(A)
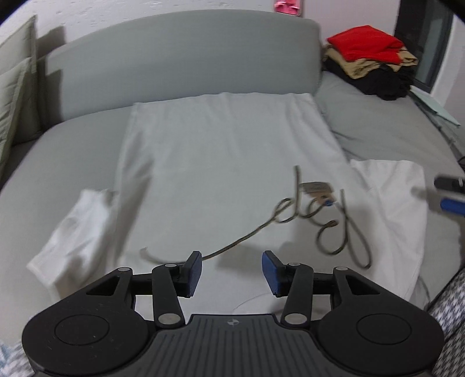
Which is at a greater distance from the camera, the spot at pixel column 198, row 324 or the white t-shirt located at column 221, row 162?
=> the white t-shirt located at column 221, row 162
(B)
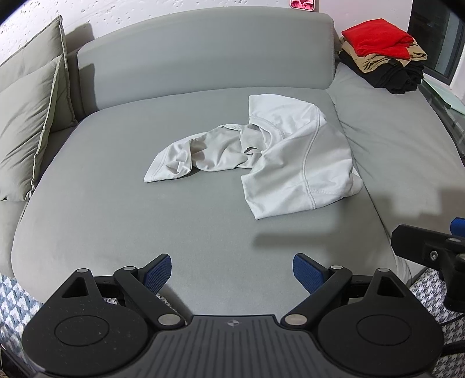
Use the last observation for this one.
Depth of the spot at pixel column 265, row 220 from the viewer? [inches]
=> 12.1in
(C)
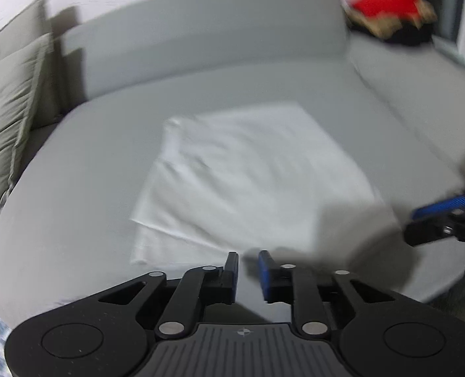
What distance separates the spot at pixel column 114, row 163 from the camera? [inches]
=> 13.2in
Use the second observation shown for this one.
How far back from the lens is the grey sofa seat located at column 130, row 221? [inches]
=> 12.6in
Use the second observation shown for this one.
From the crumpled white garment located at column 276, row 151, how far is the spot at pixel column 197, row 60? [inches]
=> 17.1in
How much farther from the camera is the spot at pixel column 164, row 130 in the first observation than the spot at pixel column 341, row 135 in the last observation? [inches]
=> 2.9in
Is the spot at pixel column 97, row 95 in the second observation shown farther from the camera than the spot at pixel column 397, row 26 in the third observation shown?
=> yes
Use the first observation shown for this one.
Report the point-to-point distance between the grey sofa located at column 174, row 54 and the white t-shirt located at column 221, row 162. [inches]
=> 14.4in
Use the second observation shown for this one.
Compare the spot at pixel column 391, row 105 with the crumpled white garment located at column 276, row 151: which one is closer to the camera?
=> the crumpled white garment located at column 276, row 151
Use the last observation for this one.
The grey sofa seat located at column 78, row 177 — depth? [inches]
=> 13.0in
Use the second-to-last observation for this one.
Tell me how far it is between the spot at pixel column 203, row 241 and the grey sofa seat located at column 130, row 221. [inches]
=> 5.1in
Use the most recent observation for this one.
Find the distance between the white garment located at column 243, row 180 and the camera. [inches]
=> 10.4in
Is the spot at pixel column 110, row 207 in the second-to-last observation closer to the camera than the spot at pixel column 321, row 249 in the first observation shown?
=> no
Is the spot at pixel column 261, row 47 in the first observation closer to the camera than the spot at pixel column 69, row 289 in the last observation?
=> no
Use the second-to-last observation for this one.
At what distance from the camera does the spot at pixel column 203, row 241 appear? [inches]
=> 11.6in
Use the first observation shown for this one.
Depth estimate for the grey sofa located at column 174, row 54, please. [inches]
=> 17.4in
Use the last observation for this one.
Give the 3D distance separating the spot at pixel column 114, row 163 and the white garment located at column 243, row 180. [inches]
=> 7.9in
